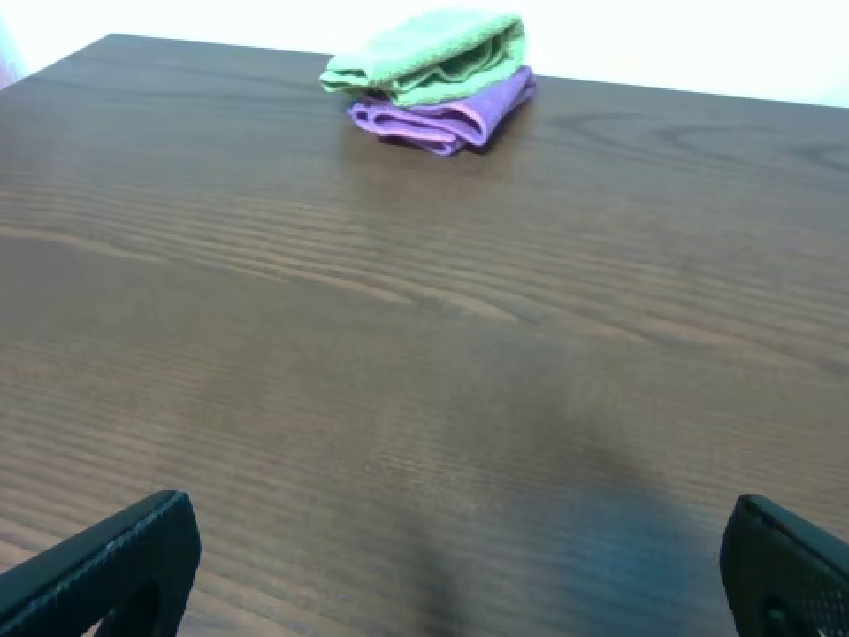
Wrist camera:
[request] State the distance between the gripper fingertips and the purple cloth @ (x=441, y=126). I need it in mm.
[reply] about 389 mm
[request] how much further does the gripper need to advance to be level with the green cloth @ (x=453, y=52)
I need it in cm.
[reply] about 41.4 cm
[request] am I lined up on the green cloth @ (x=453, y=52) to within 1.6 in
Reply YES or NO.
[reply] NO
